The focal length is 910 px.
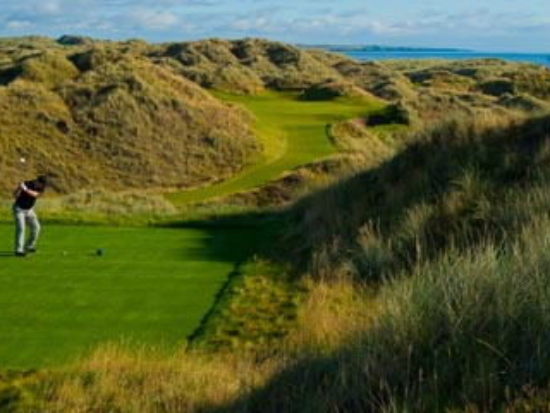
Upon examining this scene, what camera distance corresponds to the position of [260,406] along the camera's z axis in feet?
20.2

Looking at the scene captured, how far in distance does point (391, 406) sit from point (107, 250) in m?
9.87

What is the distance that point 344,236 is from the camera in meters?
15.3

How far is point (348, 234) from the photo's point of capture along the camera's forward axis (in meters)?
15.4

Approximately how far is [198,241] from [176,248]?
30.9 inches

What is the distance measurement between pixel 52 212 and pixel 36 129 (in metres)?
23.3

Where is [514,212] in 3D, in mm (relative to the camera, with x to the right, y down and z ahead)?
(3534, 89, 13458)

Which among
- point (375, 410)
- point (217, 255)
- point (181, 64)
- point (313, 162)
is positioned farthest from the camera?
point (181, 64)

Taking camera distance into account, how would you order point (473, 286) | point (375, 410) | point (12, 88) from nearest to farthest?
point (375, 410) → point (473, 286) → point (12, 88)

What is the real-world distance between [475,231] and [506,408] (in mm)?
9011

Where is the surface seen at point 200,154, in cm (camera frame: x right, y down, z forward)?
(-335, -235, 4083)

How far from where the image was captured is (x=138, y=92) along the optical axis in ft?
147

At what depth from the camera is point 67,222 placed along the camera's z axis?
17.2 metres

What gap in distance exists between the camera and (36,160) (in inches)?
1483

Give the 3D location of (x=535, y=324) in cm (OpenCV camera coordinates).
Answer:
(161, 73, 563)

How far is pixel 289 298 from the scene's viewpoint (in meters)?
11.8

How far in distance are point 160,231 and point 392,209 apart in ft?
13.7

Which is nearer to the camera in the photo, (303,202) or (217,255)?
(217,255)

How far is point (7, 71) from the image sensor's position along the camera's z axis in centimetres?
4876

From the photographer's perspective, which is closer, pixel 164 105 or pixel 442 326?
pixel 442 326

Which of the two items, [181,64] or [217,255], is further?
[181,64]

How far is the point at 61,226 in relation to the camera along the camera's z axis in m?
16.8

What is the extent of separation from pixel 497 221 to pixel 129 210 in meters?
10.5
